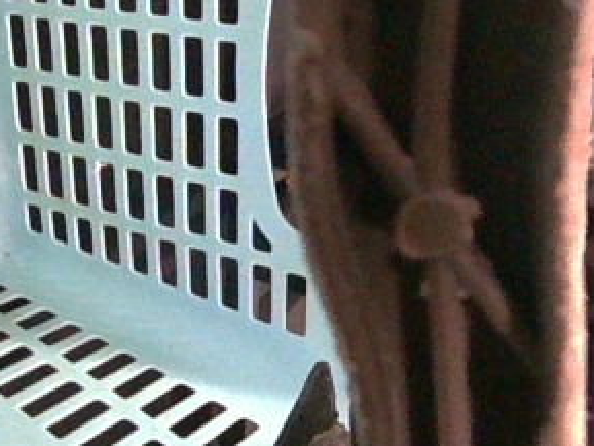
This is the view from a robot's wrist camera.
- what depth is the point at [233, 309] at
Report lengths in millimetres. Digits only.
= 326
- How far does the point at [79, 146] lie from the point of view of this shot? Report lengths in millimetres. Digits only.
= 342
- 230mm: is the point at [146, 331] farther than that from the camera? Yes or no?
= Yes.
